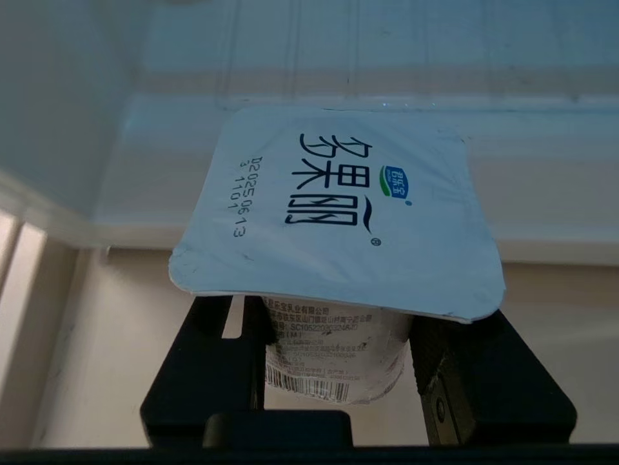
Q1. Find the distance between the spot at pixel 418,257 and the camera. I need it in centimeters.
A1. Estimated at 8.8 centimeters.

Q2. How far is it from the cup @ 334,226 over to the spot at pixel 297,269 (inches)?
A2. They're about 0.5 inches apart.

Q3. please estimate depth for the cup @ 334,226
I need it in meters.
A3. Depth: 0.089 meters.

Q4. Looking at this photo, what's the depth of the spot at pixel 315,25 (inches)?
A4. That's 7.7 inches.

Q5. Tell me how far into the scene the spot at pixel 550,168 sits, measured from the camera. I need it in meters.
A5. It's about 0.169 meters away.

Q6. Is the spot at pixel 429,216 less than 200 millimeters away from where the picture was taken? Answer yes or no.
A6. yes

